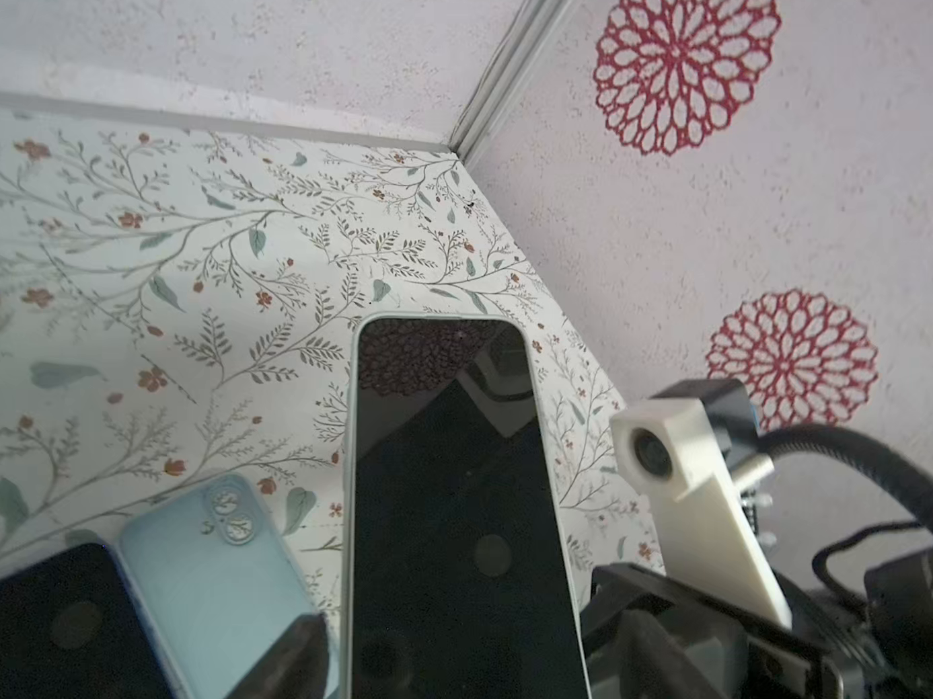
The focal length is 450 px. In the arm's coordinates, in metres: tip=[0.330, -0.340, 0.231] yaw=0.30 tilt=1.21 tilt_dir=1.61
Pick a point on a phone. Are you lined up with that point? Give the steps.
Phone: at (460, 552)
Spot straight below the gripper: (383, 667)
Offset right in the image ≈ 0.017 m
Offset up in the image ≈ 0.030 m
Image right, in the arm's axes = (cos(yaw), sin(yaw)) = (cos(0.30), sin(0.30)) = (0.955, 0.296)
Image up, in the arm's axes = (-sin(yaw), cos(yaw)) = (-0.296, 0.955)
Move = offset right · image right + offset up · image up = 0.017 · (0.955, 0.296) + 0.030 · (-0.296, 0.955) = (0.007, 0.034) m
New position = tip + move = (0.330, -0.340) + (0.007, 0.034) = (0.337, -0.306) m
Length of the move = √(0.007² + 0.034²) = 0.035 m
Lined up (within 0.02 m)? 0.035 ≥ 0.02, so no
